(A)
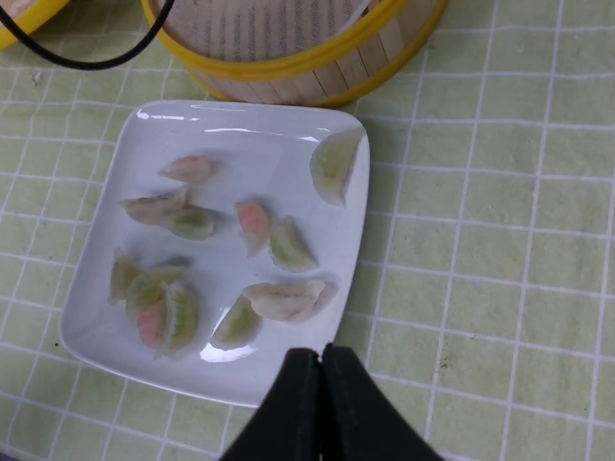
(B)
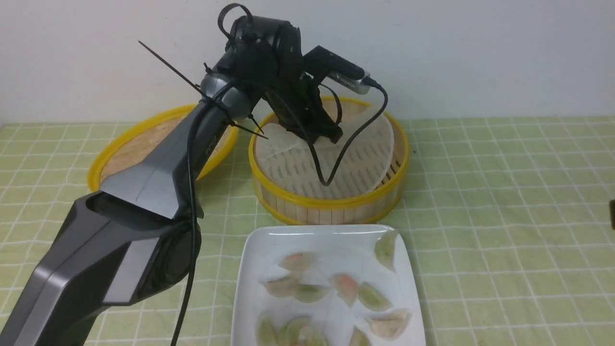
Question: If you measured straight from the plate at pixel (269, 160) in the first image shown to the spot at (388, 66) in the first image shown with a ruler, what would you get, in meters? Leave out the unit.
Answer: 0.120

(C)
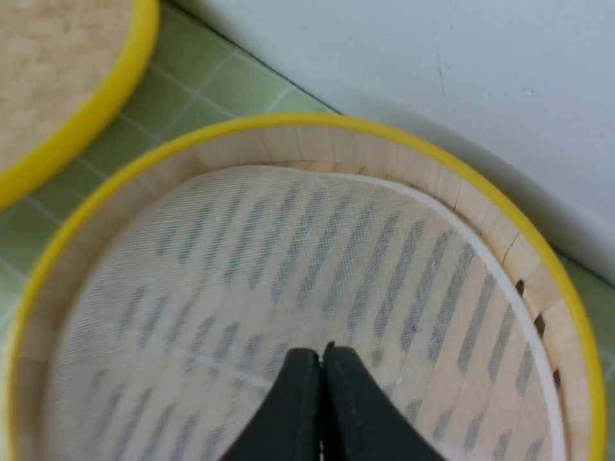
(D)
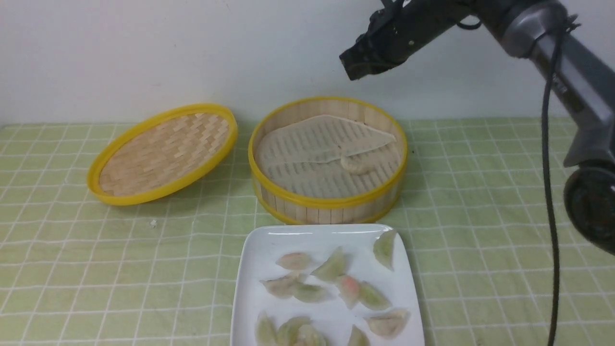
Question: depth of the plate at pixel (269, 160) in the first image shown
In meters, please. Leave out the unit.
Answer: 0.476

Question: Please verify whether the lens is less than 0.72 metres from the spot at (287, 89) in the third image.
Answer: Yes

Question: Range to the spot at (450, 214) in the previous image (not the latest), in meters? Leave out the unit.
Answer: 0.292

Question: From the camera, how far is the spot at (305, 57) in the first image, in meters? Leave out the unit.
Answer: 0.423

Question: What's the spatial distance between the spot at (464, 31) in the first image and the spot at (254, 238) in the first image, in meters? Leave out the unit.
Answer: 0.233

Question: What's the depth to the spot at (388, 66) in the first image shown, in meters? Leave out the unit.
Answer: 0.461

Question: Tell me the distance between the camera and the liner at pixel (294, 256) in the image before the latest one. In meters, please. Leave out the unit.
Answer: 0.294

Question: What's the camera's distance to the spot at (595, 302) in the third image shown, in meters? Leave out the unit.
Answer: 0.302

